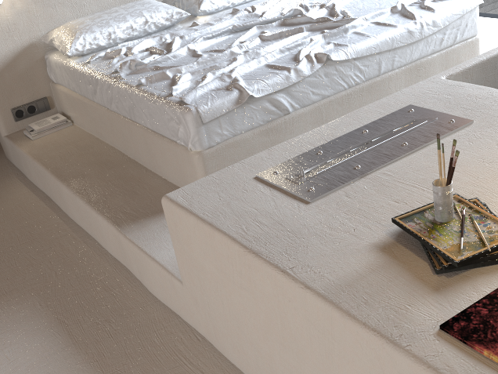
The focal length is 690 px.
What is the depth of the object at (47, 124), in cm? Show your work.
Edge pixels: (30, 131), (66, 117)
Actual size ≈ 24.6 cm
Size in pixels = √((66 − 30)² + (131 − 117)²) = 39 px
Distance = focal length × actual size / size in pixels = 690 × 24.6 / 39 = 435.2 cm
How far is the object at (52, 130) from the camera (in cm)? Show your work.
Edge pixels: (24, 134), (72, 122)
Actual size ≈ 31.4 cm
Size in pixels = √((72 − 24)² + (134 − 122)²) = 49 px
Distance = focal length × actual size / size in pixels = 690 × 31.4 / 49 = 442.2 cm
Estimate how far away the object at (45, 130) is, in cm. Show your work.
Edge pixels: (24, 133), (67, 124)
Actual size ≈ 27.6 cm
Size in pixels = √((67 − 24)² + (133 − 124)²) = 44 px
Distance = focal length × actual size / size in pixels = 690 × 27.6 / 44 = 432.8 cm
